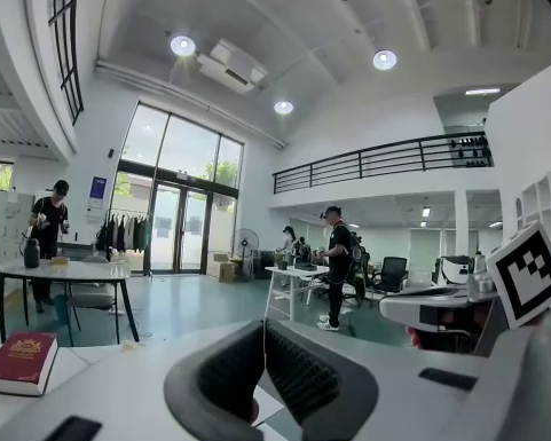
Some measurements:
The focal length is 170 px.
Which of the surface at x=260, y=109 or the surface at x=175, y=278 is the shorter distance from the camera?

surface at x=175, y=278

How far does the surface at x=384, y=89 lie from the point of view of this shot in meters? Just the number.

3.90

Work out which of the surface at x=368, y=213 and the surface at x=356, y=243 is closer to the camera.

surface at x=356, y=243

Which is nearer to the camera, would you say: the surface at x=168, y=304 or the surface at x=322, y=180?

surface at x=168, y=304

